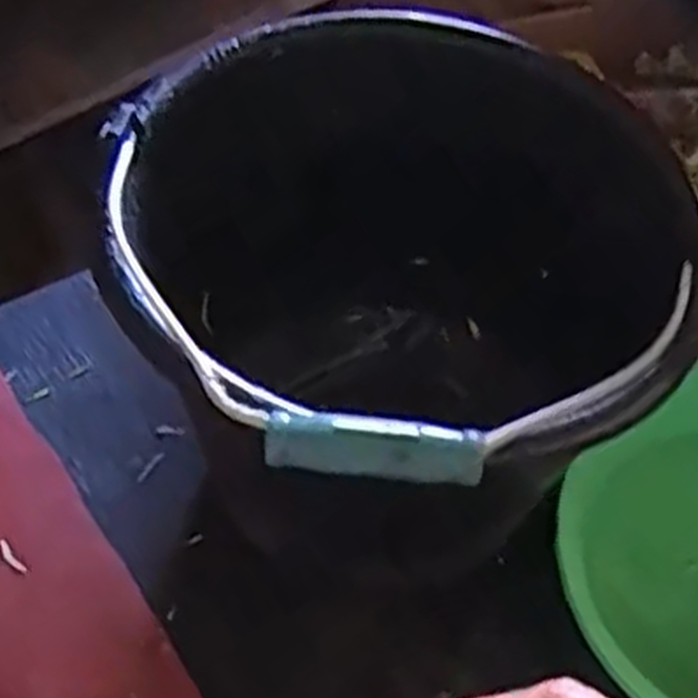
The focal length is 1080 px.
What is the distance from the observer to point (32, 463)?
0.66m

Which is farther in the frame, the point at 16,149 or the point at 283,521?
the point at 16,149

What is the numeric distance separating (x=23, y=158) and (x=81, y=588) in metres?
0.98

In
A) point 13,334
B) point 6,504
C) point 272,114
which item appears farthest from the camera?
point 13,334

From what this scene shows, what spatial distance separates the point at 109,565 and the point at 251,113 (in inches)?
10.51

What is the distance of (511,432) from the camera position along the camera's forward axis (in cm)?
39.0

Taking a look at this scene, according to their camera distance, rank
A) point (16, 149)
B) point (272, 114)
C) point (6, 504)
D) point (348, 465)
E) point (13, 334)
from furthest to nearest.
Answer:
point (16, 149)
point (13, 334)
point (6, 504)
point (272, 114)
point (348, 465)

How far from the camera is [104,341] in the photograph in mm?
707

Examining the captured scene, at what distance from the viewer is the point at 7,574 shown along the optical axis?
0.61 metres

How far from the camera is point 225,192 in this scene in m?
0.59

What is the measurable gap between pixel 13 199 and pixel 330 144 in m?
0.98

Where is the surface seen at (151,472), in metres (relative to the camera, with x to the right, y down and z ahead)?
(-0.120, 0.076, 0.663)

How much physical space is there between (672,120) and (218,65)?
37.3 cm

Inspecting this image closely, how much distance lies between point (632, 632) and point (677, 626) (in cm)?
2.7

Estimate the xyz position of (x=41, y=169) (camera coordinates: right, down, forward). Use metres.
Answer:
(-0.411, -0.240, 1.484)

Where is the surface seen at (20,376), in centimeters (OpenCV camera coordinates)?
(-20.7, 1.8, 69.7)

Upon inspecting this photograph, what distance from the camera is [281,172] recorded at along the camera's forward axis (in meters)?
0.60

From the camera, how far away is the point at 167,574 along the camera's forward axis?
623 mm

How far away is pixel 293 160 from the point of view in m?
0.60

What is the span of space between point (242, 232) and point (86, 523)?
19.3cm

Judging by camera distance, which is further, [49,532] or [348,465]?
[49,532]

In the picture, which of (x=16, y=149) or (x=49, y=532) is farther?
(x=16, y=149)

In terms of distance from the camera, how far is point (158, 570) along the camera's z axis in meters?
0.63
